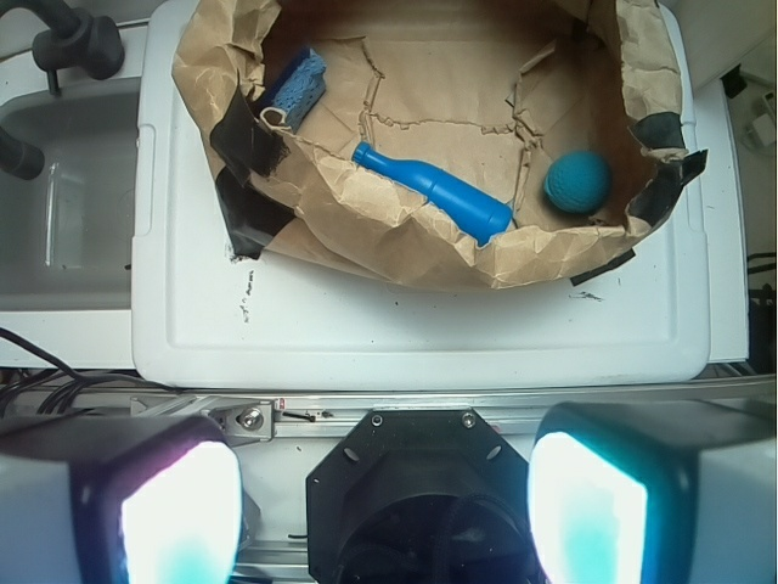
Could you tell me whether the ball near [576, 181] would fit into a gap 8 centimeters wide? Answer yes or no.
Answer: Yes.
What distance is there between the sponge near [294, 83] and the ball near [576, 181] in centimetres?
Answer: Roughly 19.4 centimeters.
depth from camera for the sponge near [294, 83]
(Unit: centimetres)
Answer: Roughly 25.9 centimeters.
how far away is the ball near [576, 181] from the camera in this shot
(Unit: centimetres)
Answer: Roughly 25.1 centimeters.
